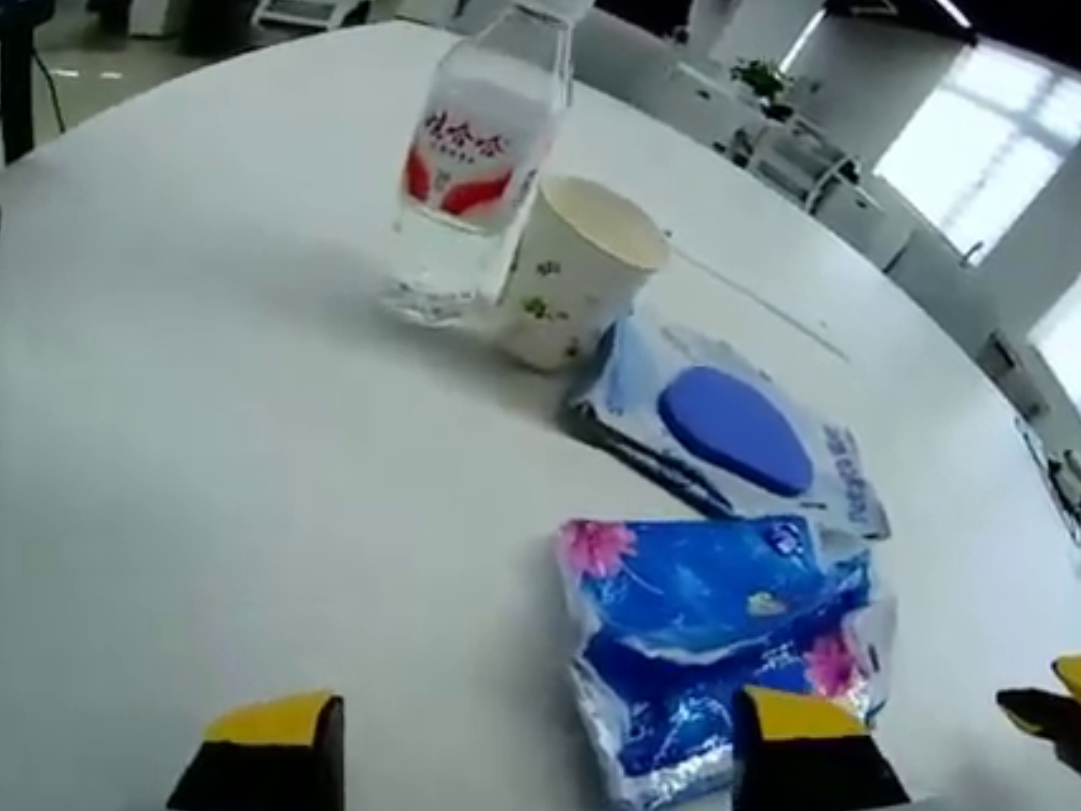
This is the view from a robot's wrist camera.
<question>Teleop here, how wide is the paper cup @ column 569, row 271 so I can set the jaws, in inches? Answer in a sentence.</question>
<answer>The estimated width of the paper cup @ column 569, row 271 is 2.2 in.</answer>
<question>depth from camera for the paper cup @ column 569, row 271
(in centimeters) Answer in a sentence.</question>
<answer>From where the picture was taken, the paper cup @ column 569, row 271 is about 21.2 cm away.</answer>
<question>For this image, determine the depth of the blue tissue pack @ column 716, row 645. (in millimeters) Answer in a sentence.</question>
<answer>The blue tissue pack @ column 716, row 645 lies at roughly 164 mm from the camera.</answer>
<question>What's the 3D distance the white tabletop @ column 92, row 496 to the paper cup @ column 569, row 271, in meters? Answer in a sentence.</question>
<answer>A string stretched from the white tabletop @ column 92, row 496 to the paper cup @ column 569, row 271 would measure 0.206 m.</answer>
